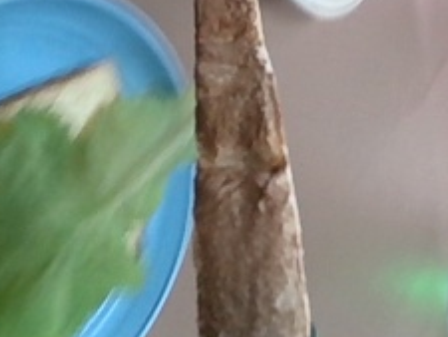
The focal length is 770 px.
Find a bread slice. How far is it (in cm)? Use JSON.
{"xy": [249, 258], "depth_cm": 13.4}
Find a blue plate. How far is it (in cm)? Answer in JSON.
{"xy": [22, 36], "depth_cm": 34.5}
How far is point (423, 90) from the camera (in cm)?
79.4
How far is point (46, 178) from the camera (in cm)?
33.8
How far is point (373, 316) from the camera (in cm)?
72.8
